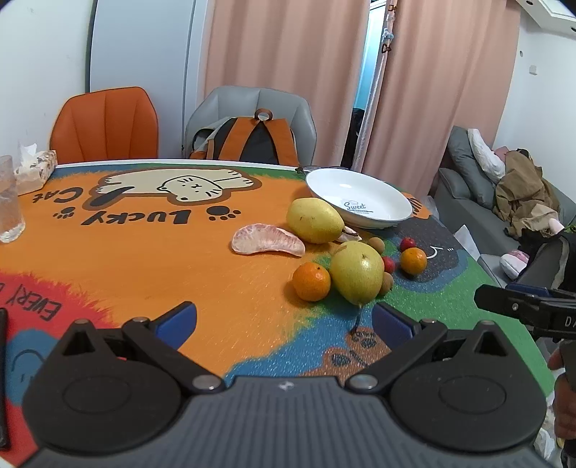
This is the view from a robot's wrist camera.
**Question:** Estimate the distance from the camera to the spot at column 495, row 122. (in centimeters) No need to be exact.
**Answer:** I'd estimate 173 centimetres.

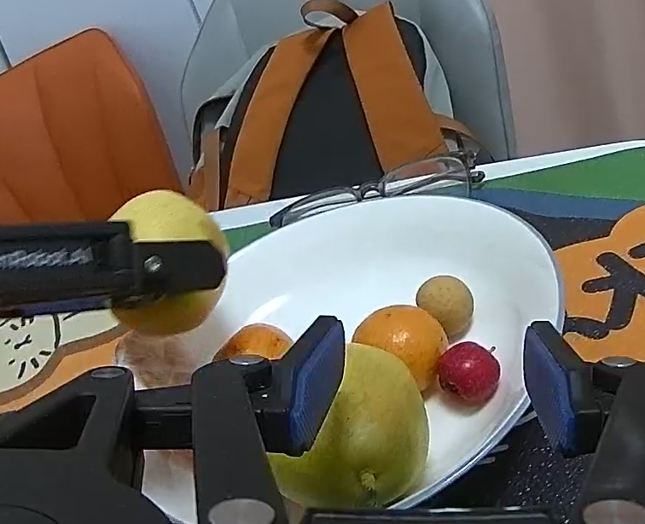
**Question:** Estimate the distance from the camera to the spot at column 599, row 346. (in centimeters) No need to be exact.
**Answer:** I'd estimate 25 centimetres.

